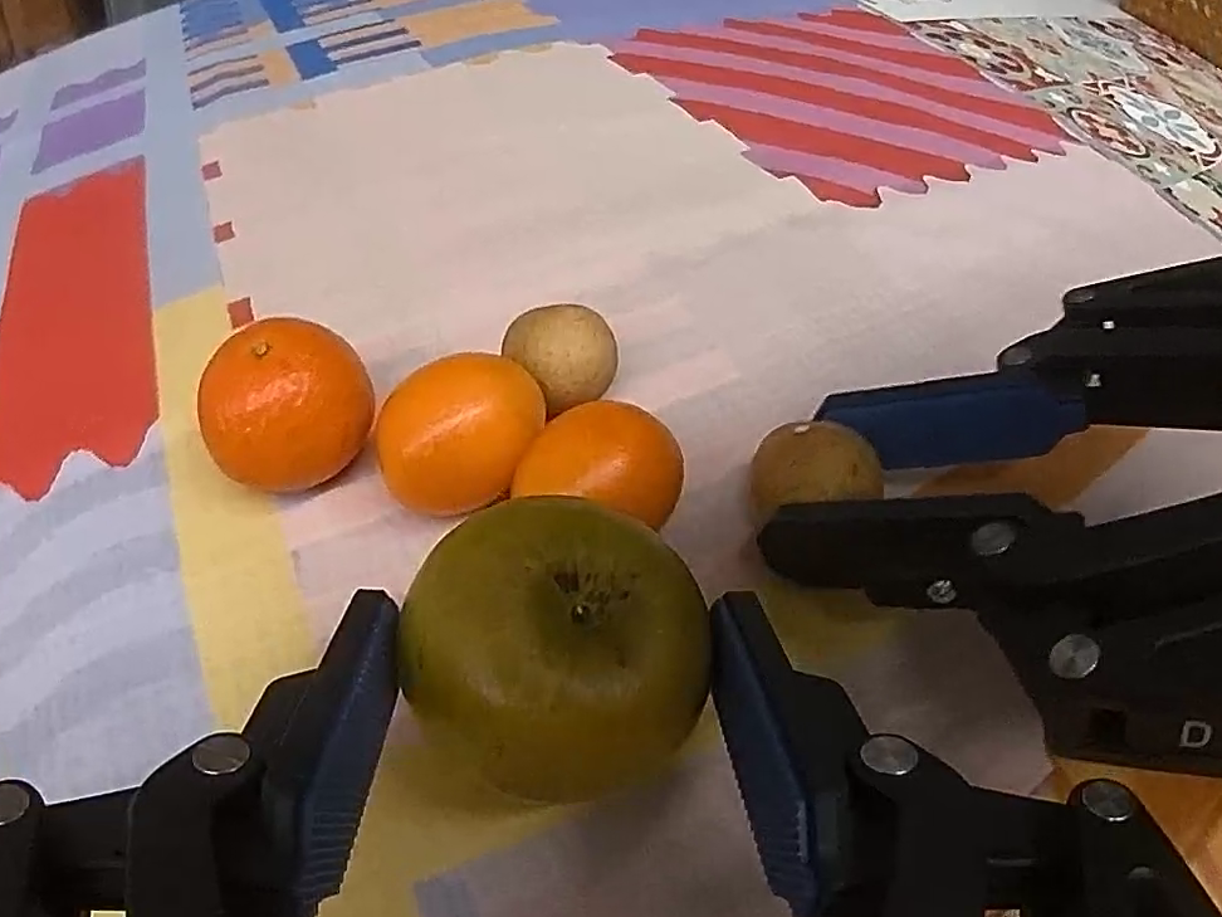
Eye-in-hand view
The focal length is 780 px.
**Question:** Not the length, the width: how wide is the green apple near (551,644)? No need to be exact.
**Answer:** 5 centimeters

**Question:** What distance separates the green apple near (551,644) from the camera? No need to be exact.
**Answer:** 10 centimeters

